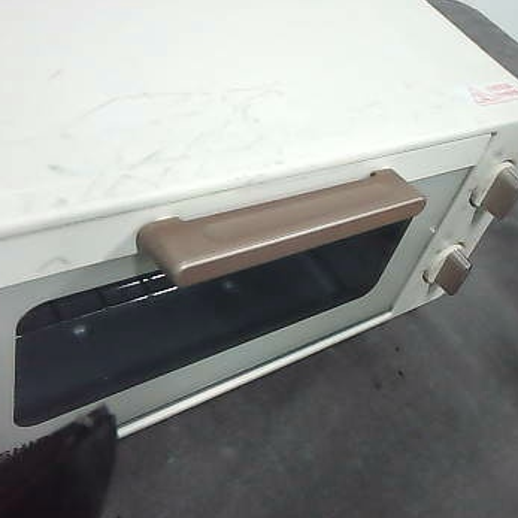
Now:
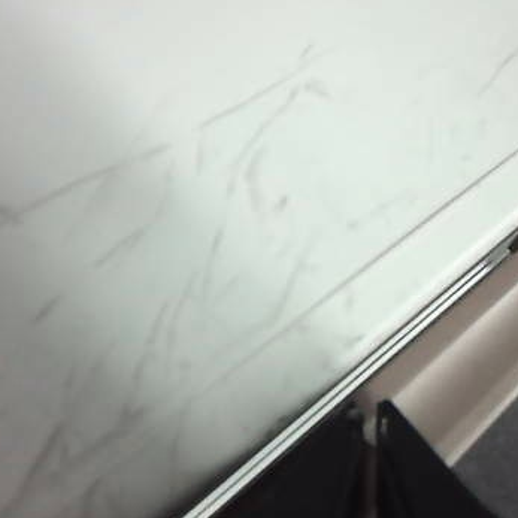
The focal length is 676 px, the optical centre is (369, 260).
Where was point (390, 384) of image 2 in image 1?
[296, 199]
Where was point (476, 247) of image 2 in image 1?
[345, 155]
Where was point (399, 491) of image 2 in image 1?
on the gripper
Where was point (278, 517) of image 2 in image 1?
on the gripper
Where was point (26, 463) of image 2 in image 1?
[142, 160]
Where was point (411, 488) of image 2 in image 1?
on the gripper
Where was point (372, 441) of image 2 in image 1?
on the gripper
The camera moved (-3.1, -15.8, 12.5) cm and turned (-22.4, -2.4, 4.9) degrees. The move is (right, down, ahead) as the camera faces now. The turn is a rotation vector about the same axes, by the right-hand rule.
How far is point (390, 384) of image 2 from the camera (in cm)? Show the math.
Match in image 1: (296, 199)
Lens distortion: small
Without the rotation = (296, 199) rotated by (22.4, 2.4, -4.9) degrees = (300, -85)
Shift in y = -85 − 384 = -469 px
Pixels from centre = -85 − 260 = -345 px
Depth = (focal length × move down − pixels from centre × move ahead) / shift = (676 × (-15.8) − (-345) × 12.5) / (-469) = (-10680.8 − (-4312.5)) / (-469) = -6368.3 / (-469) = 13.6 cm
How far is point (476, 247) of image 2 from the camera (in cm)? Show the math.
Match in image 1: (345, 155)
Lens distortion: small
Without the rotation = (345, 155) rotated by (22.4, 2.4, -4.9) degrees = (349, -148)
Shift in y = -148 − 247 = -395 px
Pixels from centre = -148 − 260 = -408 px
Depth = (focal length × move down − pixels from centre × move ahead) / shift = (676 × (-15.8) − (-408) × 12.5) / (-395) = (-10680.8 − (-5100)) / (-395) = -5580.8 / (-395) = 14.1 cm
